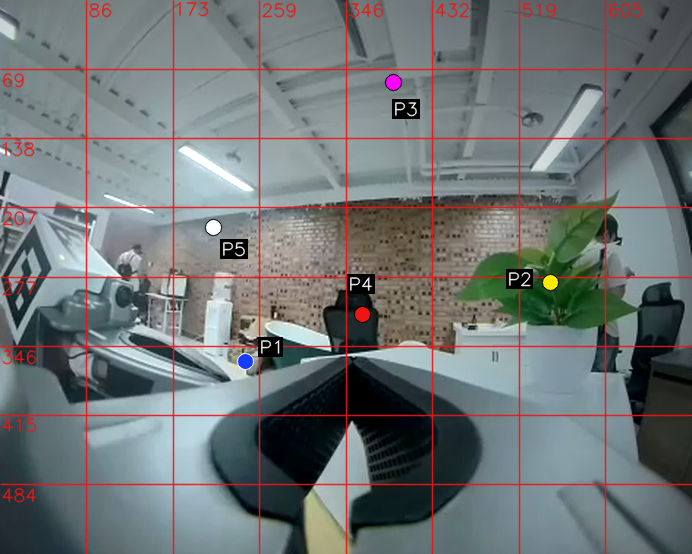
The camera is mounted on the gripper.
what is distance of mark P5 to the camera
Approximately 4.11 m
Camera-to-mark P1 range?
Approximately 2.89 m
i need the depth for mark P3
Approximately 1.52 m
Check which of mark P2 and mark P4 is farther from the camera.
Mark P4
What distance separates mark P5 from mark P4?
Approximately 3.84 m
